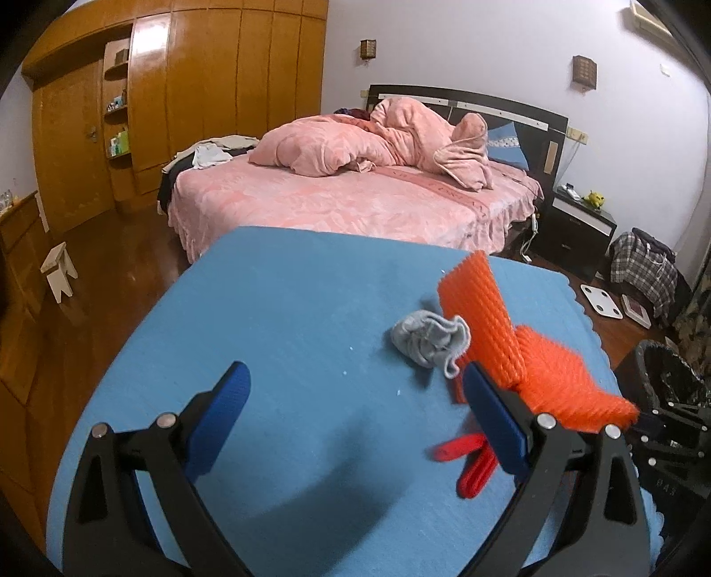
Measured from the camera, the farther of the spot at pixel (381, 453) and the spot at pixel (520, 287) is the spot at pixel (520, 287).
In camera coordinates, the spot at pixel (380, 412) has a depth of 19.9 centimeters.
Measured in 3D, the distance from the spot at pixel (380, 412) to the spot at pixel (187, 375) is 17.4 centimeters.
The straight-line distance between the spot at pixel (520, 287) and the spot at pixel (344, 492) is 35.2 centimeters.
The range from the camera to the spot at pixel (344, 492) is 14.6 centimeters.
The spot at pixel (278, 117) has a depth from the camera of 268.5 centimeters.
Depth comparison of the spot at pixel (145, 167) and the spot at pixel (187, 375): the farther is the spot at pixel (145, 167).
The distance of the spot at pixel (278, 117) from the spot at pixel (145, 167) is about 165.2 centimeters.
